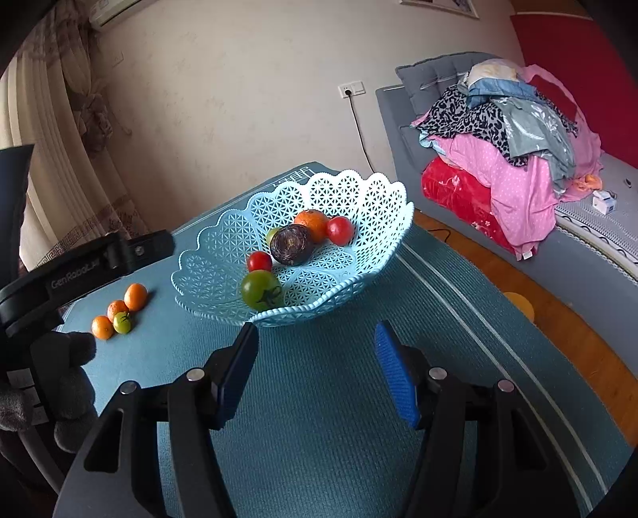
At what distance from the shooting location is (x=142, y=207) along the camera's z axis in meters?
1.233

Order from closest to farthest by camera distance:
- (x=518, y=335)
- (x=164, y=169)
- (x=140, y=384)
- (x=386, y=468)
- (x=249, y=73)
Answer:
(x=386, y=468) < (x=518, y=335) < (x=140, y=384) < (x=249, y=73) < (x=164, y=169)

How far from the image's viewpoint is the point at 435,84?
1147 millimetres

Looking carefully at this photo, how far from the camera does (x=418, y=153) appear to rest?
1336mm

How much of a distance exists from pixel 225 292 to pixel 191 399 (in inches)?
6.39

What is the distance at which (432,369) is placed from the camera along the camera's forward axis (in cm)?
7.4

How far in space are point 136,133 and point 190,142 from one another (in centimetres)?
37.7

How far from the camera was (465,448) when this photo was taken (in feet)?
0.262

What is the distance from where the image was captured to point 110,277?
88 millimetres

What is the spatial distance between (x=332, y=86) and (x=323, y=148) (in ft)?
1.409

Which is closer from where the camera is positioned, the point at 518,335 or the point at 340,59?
the point at 518,335

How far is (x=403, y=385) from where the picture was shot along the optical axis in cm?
7.5

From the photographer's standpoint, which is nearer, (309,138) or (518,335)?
(518,335)

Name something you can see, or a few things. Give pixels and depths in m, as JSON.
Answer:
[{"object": "green tomato", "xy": [122, 322], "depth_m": 0.247}, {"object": "dark purple fruit", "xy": [291, 244], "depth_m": 0.229}, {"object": "light blue lattice basket", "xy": [359, 191], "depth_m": 0.252}]

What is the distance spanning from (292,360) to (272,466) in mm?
77

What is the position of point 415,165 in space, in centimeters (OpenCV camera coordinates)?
(63.1, -62.7, 139.7)

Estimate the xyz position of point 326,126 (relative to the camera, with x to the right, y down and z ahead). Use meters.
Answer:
(0.060, -0.854, 1.374)

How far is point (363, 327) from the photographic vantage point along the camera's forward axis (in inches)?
6.56
